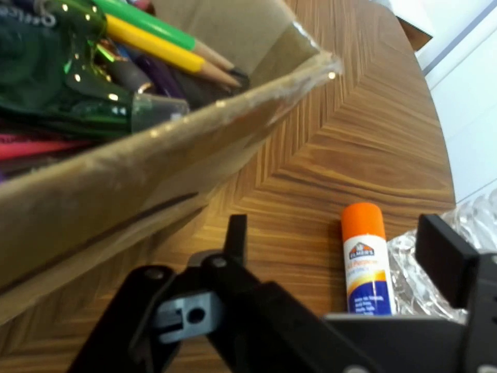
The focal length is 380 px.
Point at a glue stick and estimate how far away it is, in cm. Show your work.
Position in the image: (370, 294)
Endpoints: (344, 263), (388, 257)
Apparent span = √((388 - 344)² + (263 - 257)²) = 44 px
Physical span ≈ 2.5 cm
Depth = focal length · physical span / apparent span = 380 · 2.5 / 44 = 21.6 cm
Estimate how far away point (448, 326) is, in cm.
9.3
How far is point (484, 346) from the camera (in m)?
0.075
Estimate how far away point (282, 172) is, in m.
0.252
